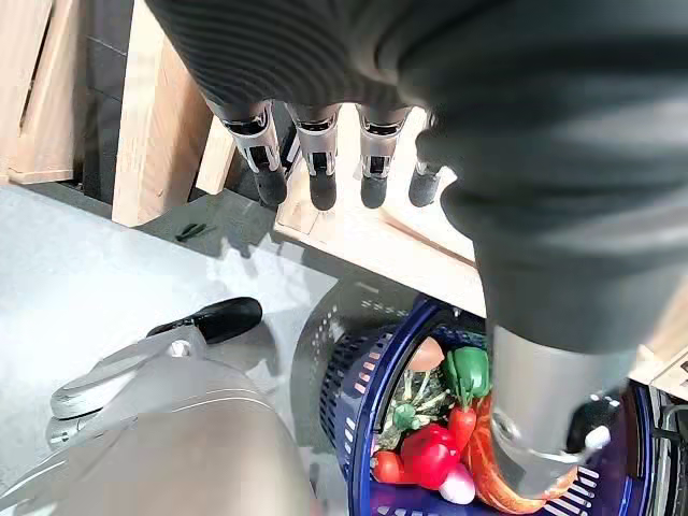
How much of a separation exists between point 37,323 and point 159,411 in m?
0.56

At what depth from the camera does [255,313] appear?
65.5 centimetres

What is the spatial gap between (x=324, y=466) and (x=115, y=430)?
0.53 meters

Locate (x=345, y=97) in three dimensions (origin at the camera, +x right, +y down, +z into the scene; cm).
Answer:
(-0.1, -4.4, 8.2)

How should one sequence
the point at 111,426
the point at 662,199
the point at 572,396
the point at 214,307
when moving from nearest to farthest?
the point at 662,199 < the point at 572,396 < the point at 111,426 < the point at 214,307

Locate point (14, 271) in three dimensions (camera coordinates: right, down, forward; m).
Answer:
(-0.563, -0.012, 0.561)

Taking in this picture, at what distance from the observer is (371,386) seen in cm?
39.7

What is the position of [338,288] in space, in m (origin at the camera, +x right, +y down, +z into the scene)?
(-0.024, 0.019, 0.631)

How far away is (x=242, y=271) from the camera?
661mm

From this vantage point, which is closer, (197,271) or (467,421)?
(467,421)

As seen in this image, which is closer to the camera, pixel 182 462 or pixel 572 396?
pixel 572 396

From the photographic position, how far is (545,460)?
0.09 m

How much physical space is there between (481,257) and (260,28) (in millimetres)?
60

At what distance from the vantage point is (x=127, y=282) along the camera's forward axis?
61.4 centimetres

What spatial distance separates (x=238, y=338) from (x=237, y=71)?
64.1cm

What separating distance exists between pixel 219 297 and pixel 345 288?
249 mm

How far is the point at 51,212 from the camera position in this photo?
58.8 cm

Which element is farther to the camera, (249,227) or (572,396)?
(249,227)

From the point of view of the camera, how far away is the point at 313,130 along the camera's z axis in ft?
0.46

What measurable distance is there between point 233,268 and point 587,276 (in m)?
0.66

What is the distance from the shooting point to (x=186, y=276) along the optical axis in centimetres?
64.4

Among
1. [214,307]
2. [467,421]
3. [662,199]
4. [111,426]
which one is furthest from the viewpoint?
[214,307]

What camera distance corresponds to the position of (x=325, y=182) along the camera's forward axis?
168 millimetres
